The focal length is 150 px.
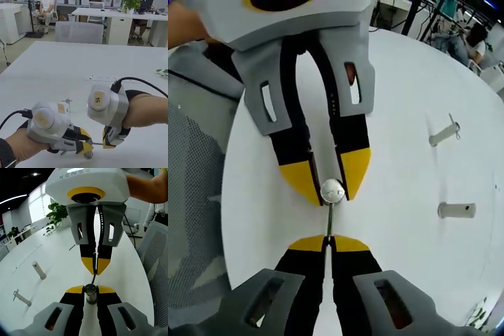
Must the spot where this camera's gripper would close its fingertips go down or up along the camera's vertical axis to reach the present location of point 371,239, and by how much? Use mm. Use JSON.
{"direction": "down", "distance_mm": 24}

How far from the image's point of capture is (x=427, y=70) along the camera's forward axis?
256 millimetres

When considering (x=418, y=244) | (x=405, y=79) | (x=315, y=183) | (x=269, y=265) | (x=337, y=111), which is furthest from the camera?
(x=405, y=79)

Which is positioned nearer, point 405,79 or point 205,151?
point 205,151

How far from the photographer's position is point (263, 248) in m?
0.154

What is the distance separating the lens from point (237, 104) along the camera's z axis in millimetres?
208

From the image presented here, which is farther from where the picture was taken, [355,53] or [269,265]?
[269,265]

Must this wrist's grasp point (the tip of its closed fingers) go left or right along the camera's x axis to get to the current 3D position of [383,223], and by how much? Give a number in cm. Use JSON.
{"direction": "right", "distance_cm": 6.7}

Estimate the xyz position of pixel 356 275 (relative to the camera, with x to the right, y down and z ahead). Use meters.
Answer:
(0.012, 0.055, 0.061)

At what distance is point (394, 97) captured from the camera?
8.65 inches

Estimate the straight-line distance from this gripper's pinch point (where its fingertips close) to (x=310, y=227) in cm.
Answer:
4.9

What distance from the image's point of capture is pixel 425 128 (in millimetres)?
212

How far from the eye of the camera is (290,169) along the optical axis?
10.1cm

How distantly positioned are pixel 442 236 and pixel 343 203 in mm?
178

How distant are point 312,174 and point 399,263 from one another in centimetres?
17.8

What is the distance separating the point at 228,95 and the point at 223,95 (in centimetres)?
1.2

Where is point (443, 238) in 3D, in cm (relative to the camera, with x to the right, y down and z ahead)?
(17.8, 11.1, 17.5)

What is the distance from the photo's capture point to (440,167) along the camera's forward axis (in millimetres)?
199

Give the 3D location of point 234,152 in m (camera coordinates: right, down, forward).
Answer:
(-0.146, -0.024, 0.178)

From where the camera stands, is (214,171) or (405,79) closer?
(214,171)

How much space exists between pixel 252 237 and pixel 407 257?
8.40 inches

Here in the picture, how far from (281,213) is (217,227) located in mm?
140

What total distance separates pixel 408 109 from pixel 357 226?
201 mm

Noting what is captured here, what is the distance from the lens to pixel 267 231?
6.29 inches

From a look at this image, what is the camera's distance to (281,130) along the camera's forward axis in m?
0.088

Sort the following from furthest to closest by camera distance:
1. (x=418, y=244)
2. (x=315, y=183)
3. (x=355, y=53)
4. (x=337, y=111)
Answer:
(x=418, y=244), (x=315, y=183), (x=337, y=111), (x=355, y=53)

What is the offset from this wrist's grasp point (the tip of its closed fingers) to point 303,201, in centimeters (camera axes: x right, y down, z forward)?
(-3.3, -2.4, 4.9)
